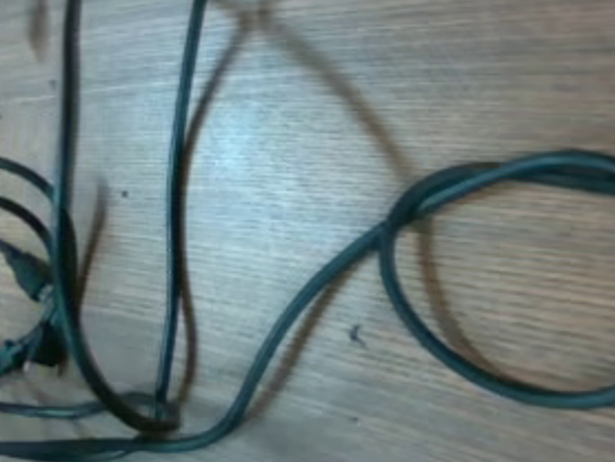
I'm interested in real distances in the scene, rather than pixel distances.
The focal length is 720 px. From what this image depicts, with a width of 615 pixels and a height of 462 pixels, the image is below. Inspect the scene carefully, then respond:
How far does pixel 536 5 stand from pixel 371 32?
5.8 cm

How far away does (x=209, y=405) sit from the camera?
302 mm

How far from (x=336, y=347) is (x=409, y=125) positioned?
0.09 metres

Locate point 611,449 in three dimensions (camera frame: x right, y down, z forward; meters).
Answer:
(0.092, 0.067, 0.229)

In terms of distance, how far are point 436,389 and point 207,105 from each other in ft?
0.50

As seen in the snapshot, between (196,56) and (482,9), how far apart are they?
0.405 feet

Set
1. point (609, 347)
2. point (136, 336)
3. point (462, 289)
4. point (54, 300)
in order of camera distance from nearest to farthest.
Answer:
point (609, 347) → point (462, 289) → point (136, 336) → point (54, 300)

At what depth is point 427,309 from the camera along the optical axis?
10.25 inches

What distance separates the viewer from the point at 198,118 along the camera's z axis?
317 mm

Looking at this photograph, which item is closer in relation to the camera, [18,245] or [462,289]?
[462,289]

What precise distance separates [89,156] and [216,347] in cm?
11.9

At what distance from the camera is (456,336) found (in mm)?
255

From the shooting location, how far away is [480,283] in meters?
0.25

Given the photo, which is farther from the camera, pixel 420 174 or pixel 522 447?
pixel 420 174

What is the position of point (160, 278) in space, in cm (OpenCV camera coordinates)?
(-6.7, 2.2, 32.1)

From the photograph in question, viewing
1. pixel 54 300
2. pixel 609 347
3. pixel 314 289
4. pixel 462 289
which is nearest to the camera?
pixel 609 347

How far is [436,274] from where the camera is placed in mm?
260

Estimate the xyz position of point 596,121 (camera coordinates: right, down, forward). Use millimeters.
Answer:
(88, -33, 240)

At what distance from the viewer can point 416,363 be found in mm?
261

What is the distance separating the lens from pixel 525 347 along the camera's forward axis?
0.24 metres

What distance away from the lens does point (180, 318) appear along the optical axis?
0.31 meters

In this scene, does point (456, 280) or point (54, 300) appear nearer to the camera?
point (456, 280)
